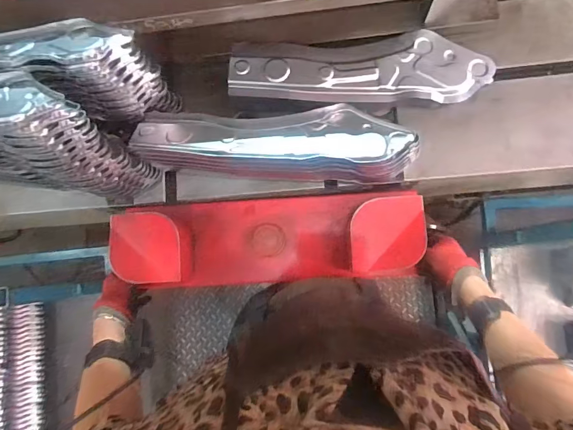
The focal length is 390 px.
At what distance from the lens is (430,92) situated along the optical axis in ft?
2.12

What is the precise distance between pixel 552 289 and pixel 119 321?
3.611ft

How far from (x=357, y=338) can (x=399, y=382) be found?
0.238 ft

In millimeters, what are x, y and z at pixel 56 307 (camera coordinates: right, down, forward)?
(-685, 275, 1147)

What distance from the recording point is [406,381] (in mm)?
282

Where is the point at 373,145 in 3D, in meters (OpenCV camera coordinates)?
(0.129, -0.103, 0.572)

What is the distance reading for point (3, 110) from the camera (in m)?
0.50

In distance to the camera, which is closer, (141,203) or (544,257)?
(141,203)

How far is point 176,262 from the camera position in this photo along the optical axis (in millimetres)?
654

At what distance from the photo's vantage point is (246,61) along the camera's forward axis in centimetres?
65.5

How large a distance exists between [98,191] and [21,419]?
2.550 feet

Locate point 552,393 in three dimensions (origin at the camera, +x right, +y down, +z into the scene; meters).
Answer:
(0.282, 0.190, 0.409)

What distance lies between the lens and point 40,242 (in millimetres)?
1813

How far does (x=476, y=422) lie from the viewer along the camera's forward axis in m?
0.25

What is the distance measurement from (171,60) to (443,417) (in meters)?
0.73

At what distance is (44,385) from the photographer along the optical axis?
1091mm

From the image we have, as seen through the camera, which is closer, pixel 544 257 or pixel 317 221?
pixel 317 221

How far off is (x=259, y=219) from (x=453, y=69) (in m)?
0.42

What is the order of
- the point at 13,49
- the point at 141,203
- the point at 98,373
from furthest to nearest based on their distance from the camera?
1. the point at 141,203
2. the point at 13,49
3. the point at 98,373

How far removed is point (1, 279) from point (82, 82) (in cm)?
160.5

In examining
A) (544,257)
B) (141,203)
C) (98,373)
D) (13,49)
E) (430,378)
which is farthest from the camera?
(544,257)

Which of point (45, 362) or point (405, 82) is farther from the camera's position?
point (45, 362)

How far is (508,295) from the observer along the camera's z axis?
1030mm
